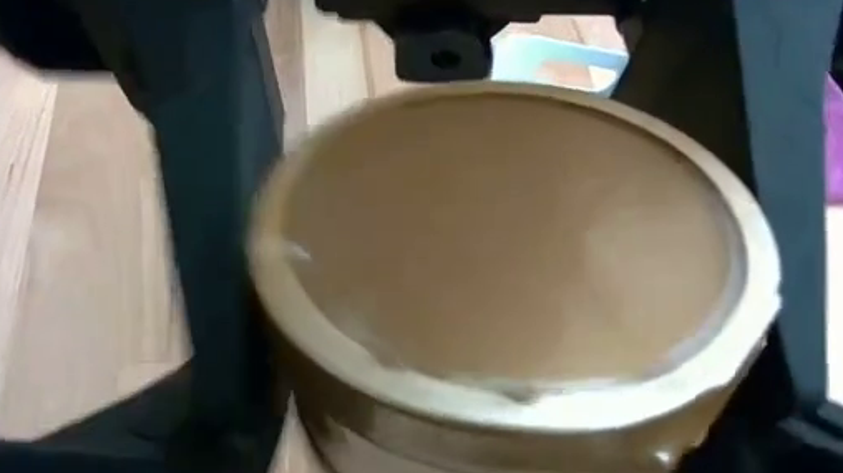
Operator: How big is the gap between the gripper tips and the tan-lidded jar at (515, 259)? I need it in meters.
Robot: 0.049
